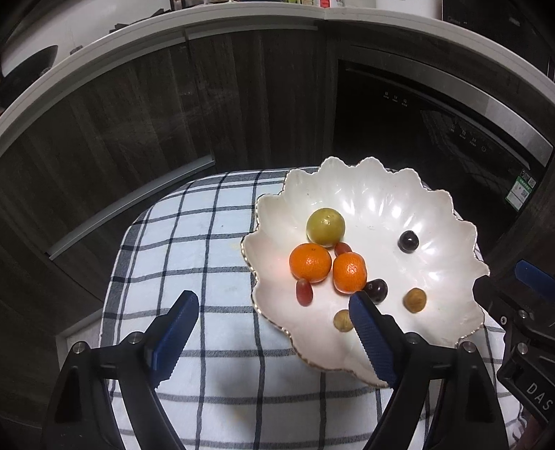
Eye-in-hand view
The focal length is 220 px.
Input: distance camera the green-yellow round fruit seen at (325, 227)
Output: 25 cm
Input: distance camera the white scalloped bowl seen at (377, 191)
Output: 29 cm
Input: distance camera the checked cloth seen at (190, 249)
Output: 29 cm
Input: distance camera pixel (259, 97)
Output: 51 cm
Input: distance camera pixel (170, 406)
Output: 15 cm
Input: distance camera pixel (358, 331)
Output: 10 cm
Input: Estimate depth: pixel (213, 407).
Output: 16 cm
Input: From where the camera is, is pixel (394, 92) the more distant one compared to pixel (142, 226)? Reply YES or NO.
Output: YES
